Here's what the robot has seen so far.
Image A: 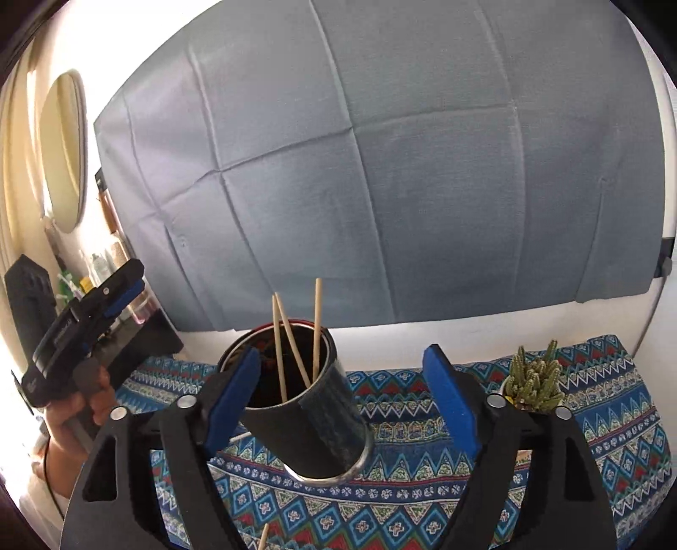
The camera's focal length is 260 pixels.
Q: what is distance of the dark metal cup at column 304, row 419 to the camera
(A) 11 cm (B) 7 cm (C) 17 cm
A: C
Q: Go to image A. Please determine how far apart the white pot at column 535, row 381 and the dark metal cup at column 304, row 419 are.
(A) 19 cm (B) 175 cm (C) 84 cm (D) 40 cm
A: A
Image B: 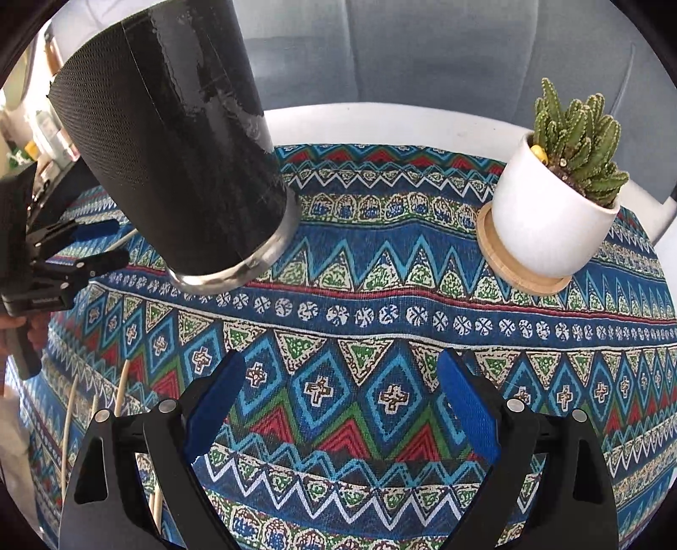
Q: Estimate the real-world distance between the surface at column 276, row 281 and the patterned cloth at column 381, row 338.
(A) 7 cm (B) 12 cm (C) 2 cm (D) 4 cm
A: A
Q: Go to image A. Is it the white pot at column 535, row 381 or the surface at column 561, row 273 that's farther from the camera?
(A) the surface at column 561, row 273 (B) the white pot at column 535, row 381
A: A
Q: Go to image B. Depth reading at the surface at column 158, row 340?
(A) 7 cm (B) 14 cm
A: B
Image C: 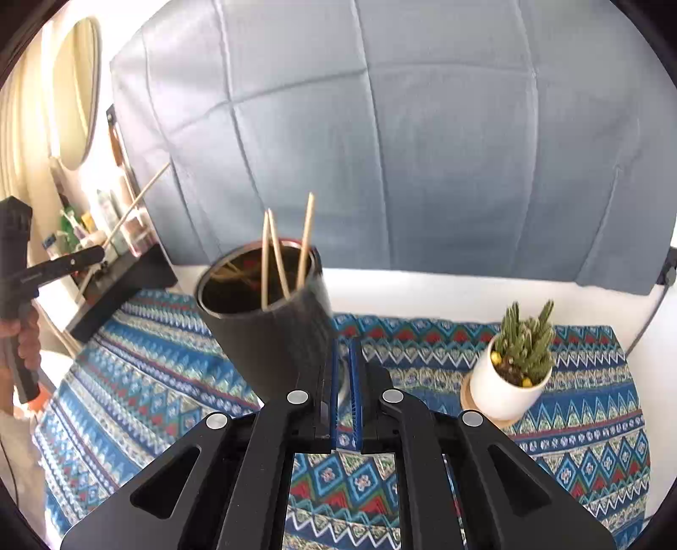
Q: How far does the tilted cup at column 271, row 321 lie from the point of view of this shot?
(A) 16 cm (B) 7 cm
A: A
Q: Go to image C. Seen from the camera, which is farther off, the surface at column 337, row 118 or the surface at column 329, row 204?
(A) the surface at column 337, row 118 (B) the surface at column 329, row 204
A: B
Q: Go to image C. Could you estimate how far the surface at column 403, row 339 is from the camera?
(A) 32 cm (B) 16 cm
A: A
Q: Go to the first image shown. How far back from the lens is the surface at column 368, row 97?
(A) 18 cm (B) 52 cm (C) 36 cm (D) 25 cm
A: D
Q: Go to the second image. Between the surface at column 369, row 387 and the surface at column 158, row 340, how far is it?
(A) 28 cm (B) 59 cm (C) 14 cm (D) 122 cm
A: C
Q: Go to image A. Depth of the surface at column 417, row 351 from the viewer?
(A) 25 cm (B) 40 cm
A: B
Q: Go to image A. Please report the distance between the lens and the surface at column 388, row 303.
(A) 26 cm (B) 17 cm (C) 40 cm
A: C
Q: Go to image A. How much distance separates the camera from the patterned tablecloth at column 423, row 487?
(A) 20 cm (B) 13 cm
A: A
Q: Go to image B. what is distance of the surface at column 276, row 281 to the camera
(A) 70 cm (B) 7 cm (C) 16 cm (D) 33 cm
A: C
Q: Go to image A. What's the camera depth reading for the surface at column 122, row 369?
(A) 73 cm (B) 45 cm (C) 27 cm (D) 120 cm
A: B
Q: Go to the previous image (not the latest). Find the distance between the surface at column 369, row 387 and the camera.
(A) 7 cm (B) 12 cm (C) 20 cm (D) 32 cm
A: B
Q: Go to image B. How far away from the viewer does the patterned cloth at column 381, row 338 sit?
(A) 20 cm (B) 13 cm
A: B
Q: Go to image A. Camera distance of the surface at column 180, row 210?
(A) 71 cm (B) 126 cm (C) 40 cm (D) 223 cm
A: C
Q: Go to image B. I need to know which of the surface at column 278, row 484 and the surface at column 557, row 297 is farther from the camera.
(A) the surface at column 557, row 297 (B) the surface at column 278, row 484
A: A
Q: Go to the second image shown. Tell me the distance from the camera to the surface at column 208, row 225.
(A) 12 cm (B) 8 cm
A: A
